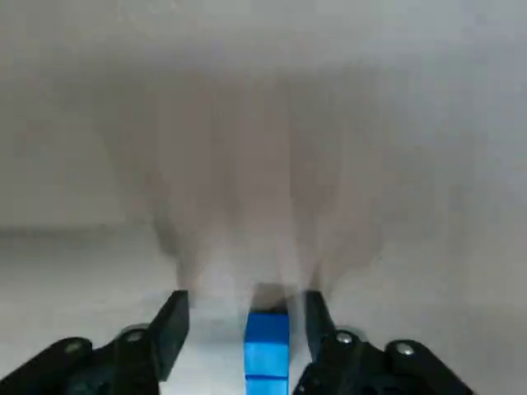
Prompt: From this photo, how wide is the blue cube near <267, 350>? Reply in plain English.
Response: 0.019 m or so.

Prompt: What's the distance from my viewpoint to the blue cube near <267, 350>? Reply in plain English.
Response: Depth: 0.137 m.

